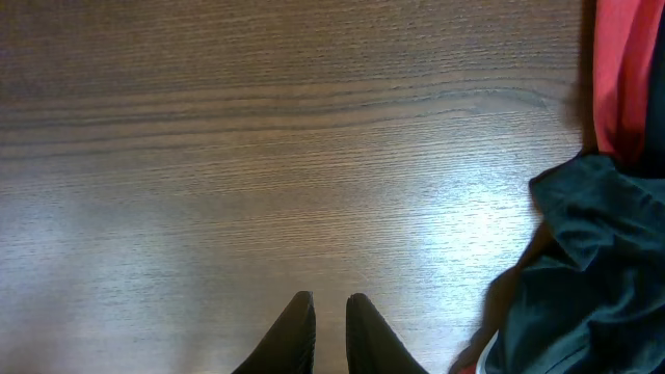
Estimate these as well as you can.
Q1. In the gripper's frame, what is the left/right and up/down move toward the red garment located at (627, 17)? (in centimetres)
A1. right 16.4 centimetres, up 7.9 centimetres

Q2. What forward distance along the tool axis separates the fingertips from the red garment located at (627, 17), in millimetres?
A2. 137 millimetres

